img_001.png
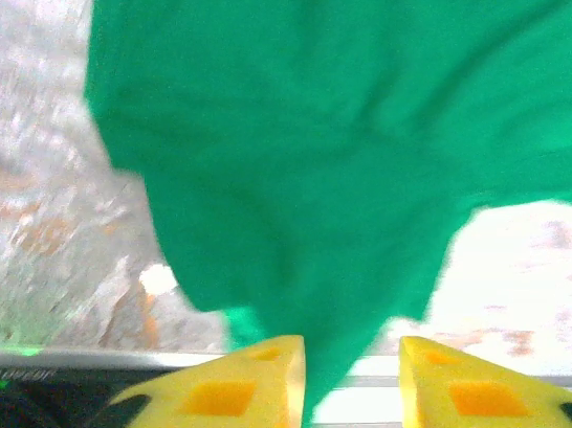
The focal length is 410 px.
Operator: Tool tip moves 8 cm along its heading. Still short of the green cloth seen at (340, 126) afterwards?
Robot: yep
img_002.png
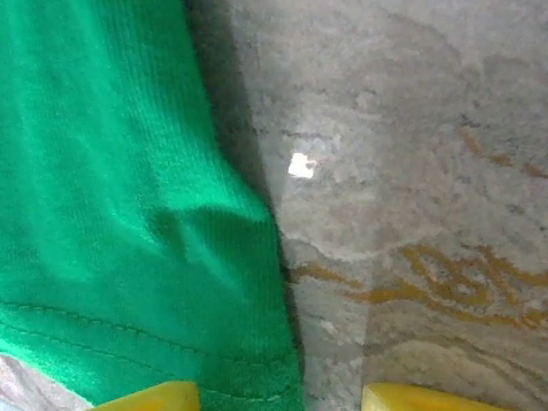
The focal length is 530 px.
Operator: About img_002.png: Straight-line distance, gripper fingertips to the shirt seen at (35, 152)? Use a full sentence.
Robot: The distance separating the shirt seen at (35, 152) from the fingertips is 6.3 cm.
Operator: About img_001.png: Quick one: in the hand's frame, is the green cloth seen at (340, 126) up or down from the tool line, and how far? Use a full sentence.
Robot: According to the wrist camera, the green cloth seen at (340, 126) sits relative to the claw's center line at 1.4 cm up.
